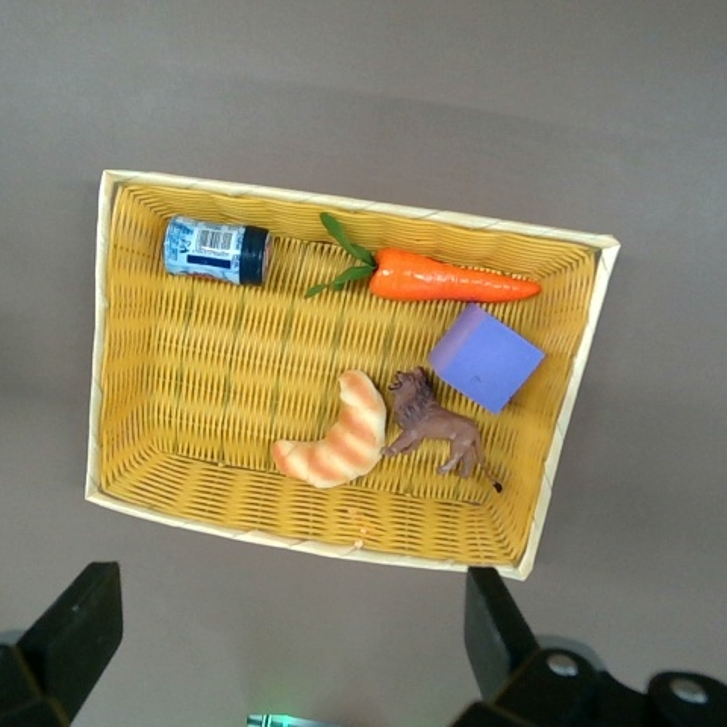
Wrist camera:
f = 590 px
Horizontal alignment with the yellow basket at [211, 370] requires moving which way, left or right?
For alignment with the yellow basket, the direction of travel is left.
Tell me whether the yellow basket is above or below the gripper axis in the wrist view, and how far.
Measured in the wrist cam image, the yellow basket's vertical distance from the end effector's aim line is 0.5 inches up.
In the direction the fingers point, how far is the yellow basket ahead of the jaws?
In the gripper's forward direction, the gap from the tips to the yellow basket measures 14.7 inches.
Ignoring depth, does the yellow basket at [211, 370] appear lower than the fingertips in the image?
No.
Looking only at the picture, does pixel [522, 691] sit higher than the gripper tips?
No.
